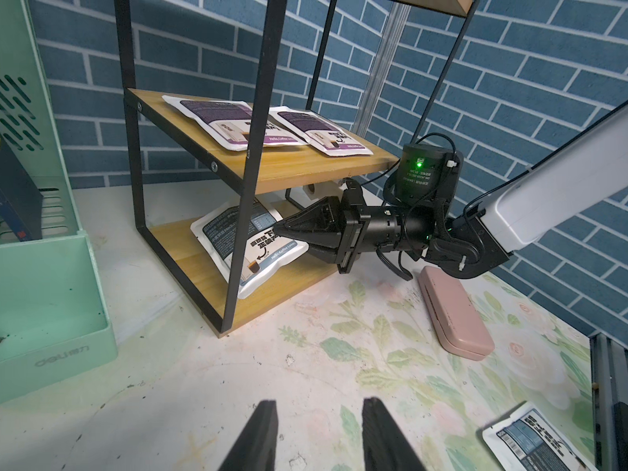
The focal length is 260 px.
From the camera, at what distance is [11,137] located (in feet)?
1.152

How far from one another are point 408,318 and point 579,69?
535 millimetres

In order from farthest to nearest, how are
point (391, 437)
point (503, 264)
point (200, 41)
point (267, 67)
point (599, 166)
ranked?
point (503, 264), point (200, 41), point (599, 166), point (267, 67), point (391, 437)

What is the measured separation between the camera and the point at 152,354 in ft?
0.820

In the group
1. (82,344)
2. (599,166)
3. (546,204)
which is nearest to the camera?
(82,344)

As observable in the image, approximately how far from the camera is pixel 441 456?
0.814 ft

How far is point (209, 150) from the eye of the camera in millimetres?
214

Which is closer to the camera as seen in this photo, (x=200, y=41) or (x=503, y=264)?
(x=200, y=41)

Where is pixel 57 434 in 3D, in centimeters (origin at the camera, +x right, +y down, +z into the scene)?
(-18.8, 13.6, 18.8)

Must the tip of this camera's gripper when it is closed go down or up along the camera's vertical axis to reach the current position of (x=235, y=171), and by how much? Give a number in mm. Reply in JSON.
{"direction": "up", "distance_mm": 99}

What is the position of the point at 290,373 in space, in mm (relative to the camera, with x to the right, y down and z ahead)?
(-25, 138, 272)

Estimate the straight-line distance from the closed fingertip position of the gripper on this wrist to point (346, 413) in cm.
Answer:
20.0

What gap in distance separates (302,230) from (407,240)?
0.131m

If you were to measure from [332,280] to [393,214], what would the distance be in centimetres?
14.3

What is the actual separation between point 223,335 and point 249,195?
162mm

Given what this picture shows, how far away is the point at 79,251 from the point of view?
0.747 ft

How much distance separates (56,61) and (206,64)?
0.641ft

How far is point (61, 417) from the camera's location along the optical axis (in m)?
0.196

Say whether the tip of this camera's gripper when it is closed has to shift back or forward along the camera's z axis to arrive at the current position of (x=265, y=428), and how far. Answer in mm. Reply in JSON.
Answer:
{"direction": "back", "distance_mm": 18}

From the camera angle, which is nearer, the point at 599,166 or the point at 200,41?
the point at 599,166

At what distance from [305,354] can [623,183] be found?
333 mm

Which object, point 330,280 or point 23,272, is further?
point 330,280

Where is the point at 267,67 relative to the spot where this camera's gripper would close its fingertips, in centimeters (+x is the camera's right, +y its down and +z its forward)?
(-3.2, -15.5, 8.2)

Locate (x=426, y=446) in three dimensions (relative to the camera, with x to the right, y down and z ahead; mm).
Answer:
(113, 199, 251)

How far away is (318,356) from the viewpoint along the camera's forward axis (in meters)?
0.297

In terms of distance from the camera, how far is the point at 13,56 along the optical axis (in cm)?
32.1

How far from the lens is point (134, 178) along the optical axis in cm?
32.0
